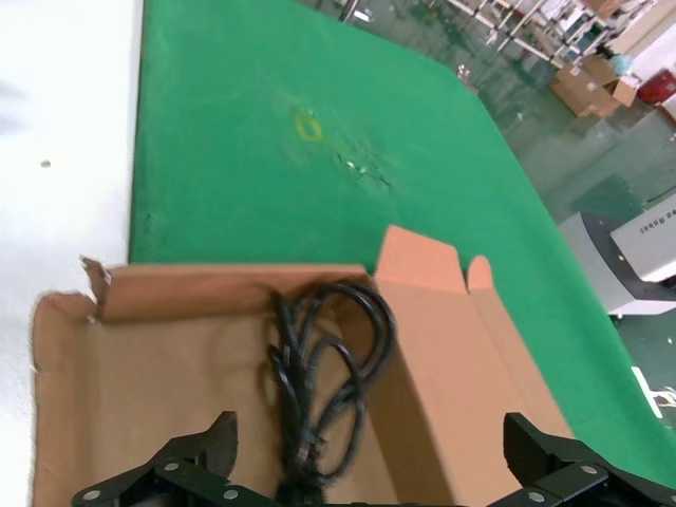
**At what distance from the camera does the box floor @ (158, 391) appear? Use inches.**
9.6in

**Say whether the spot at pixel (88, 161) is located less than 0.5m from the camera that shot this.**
yes

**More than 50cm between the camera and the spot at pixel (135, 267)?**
no

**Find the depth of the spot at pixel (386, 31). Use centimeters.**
313.2cm

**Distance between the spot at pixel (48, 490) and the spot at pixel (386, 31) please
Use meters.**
3.506m

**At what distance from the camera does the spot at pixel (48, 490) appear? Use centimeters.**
16.6cm

